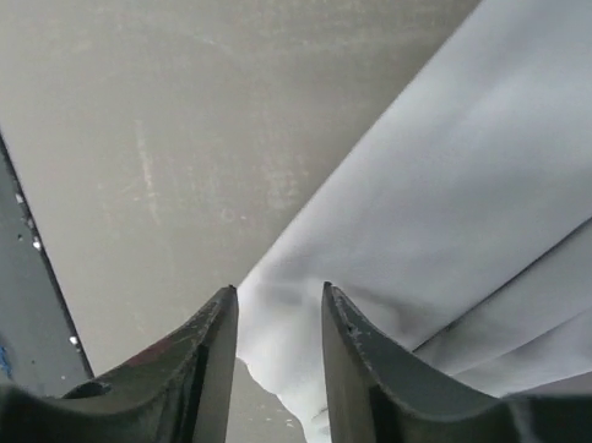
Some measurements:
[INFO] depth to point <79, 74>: 0.167 metres
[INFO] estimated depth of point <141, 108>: 0.163 metres
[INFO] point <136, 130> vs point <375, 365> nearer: Point <375, 365>
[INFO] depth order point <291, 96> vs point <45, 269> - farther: Point <45, 269>
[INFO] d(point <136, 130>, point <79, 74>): 0.028 metres
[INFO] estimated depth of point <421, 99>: 0.125 metres
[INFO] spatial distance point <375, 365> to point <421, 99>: 0.071 metres
